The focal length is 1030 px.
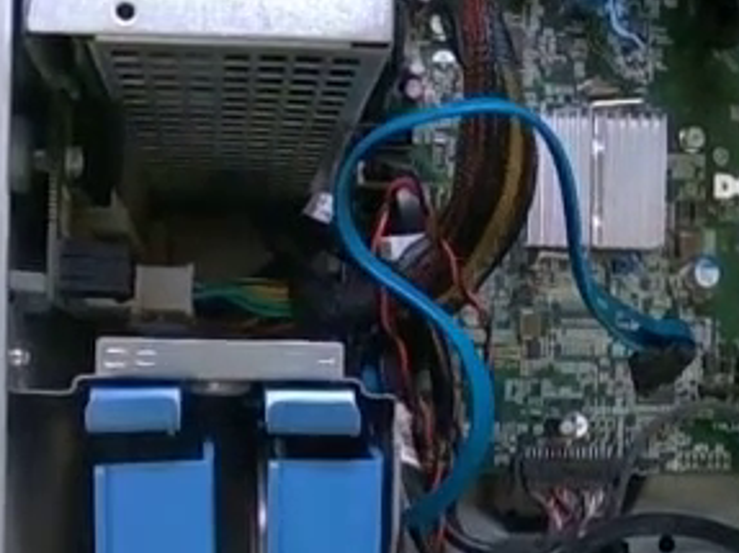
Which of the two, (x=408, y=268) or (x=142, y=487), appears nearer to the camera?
(x=142, y=487)

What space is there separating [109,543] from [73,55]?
3.40 inches

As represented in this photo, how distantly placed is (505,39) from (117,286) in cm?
12.3

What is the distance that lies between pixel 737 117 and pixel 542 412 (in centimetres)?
11.4

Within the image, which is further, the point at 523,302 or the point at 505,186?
the point at 523,302

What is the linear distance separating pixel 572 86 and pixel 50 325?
0.207m

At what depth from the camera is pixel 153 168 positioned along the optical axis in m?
0.267

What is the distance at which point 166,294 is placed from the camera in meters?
0.229

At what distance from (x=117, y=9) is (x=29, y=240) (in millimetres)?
44

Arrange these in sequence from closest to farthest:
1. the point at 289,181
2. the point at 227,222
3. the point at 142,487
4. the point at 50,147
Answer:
the point at 142,487 → the point at 50,147 → the point at 289,181 → the point at 227,222

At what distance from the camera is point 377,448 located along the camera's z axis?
18.3 cm

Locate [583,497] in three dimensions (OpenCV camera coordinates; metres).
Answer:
(0.066, 0.069, 0.320)

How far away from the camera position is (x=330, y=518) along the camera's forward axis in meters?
0.178

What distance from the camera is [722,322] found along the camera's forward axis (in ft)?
1.110

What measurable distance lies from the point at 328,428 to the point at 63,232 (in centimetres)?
6.5

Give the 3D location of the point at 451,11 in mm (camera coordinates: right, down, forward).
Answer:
(20, -65, 267)

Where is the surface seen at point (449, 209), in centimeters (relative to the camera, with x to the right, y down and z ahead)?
(2.0, -1.6, 26.8)

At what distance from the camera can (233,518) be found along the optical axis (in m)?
0.184

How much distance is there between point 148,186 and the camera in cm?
27.8

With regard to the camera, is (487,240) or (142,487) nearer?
(142,487)

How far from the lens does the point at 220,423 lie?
184 mm

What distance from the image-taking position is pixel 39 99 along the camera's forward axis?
0.188 metres

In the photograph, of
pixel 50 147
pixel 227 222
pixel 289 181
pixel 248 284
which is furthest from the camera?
pixel 227 222
